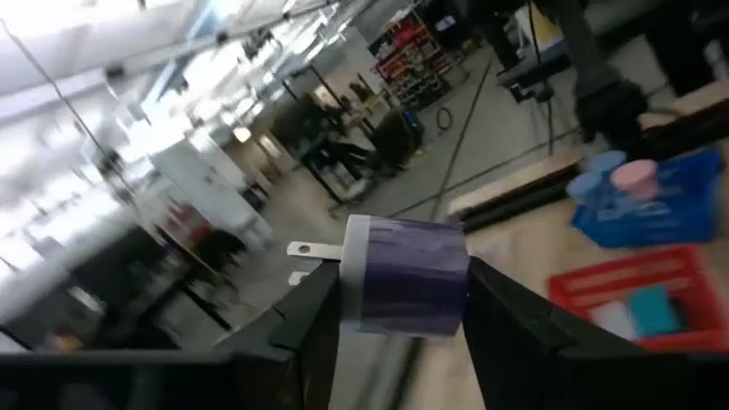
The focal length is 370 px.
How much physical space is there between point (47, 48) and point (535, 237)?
403.5 cm

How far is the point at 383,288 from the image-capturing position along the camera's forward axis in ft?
0.302

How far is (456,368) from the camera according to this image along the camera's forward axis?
513mm

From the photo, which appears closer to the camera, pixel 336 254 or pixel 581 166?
pixel 336 254

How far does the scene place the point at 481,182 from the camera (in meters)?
2.885

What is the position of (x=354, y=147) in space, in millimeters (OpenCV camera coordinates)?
(-167, -782, 4741)

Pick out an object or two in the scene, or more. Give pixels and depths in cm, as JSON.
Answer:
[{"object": "purple plug block", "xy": [407, 277], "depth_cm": 9.1}]

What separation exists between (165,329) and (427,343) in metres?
3.492

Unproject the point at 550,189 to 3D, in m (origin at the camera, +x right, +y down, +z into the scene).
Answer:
(0.339, -0.035, 0.681)

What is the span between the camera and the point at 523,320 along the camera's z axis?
0.068 m

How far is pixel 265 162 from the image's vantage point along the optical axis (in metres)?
5.005

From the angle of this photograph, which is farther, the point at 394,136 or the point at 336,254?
the point at 394,136

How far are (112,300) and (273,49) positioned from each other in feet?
11.201

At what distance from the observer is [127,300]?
3137mm

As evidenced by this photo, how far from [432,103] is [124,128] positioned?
155.90 inches

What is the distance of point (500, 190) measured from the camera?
80.1cm

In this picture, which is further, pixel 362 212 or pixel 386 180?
pixel 386 180

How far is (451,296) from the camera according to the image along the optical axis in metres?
0.093
